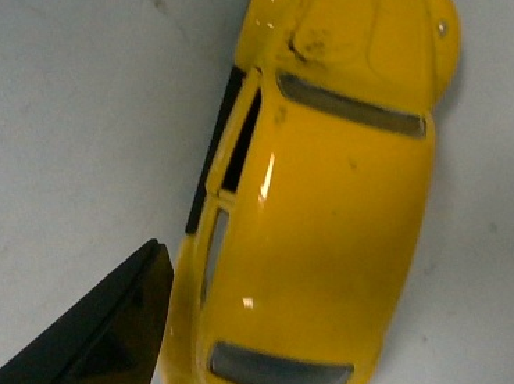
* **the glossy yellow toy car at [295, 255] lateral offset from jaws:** left 1.3 centimeters
